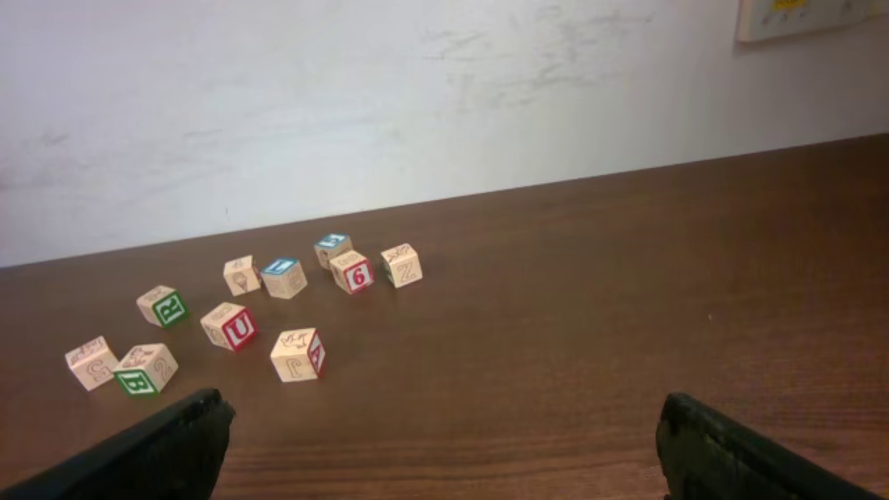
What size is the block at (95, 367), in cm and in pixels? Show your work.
Physical size ~ 3.7 cm
Edge pixels: (83, 346), (103, 382)
Size in pixels = sqrt((103 - 83)**2 + (382 - 346)**2) = 41 px
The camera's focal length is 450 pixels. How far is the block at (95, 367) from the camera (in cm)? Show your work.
Depth = focal length * physical size / size in pixels = 450 * 3.7 / 41 = 40.6 cm
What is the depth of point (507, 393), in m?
0.316
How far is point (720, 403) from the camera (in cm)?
27.9
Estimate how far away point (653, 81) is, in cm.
55.5
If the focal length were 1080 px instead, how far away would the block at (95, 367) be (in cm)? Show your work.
Depth = focal length * physical size / size in pixels = 1080 * 3.7 / 41 = 97.5 cm
